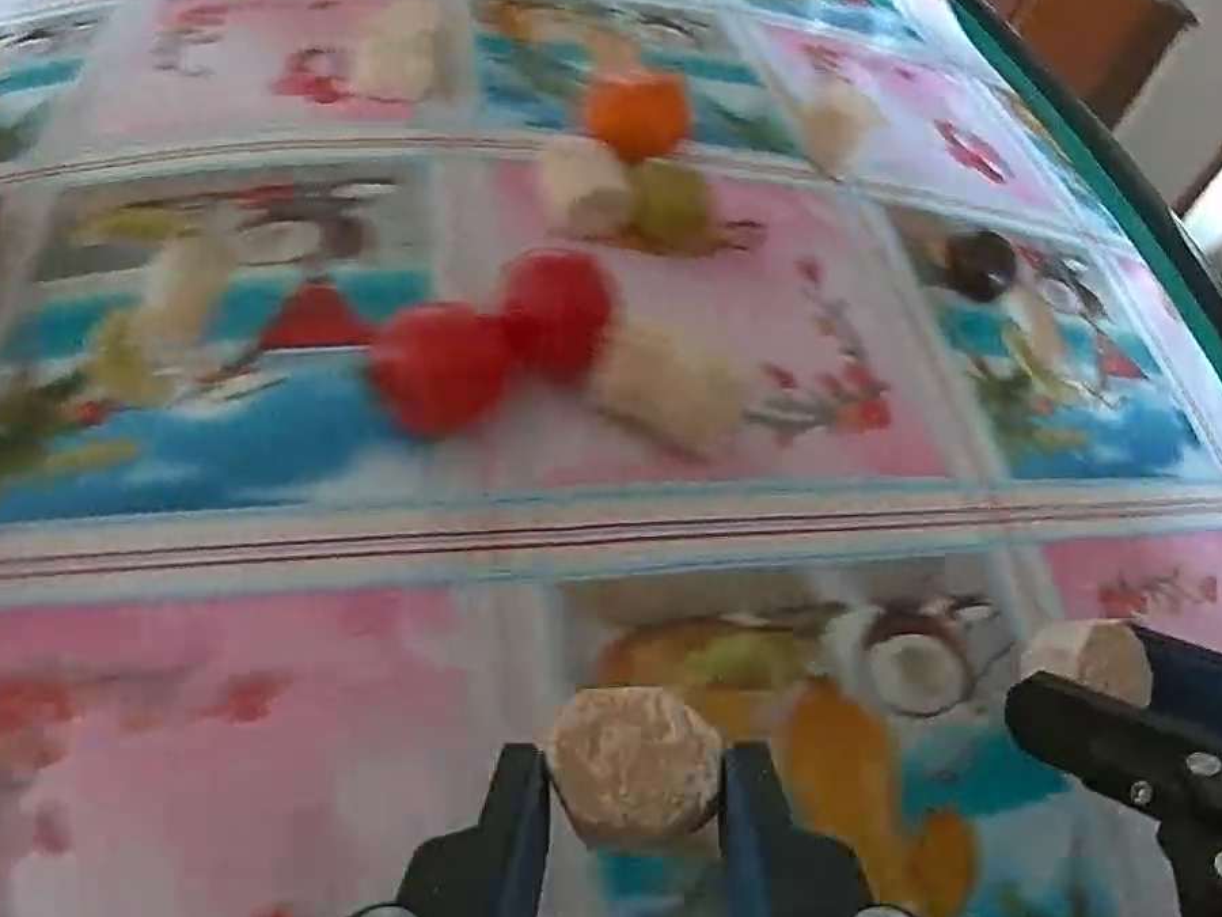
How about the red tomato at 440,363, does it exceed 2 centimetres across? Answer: Yep
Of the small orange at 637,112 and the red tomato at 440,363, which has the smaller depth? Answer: The red tomato
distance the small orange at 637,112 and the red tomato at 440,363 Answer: 12.6 centimetres
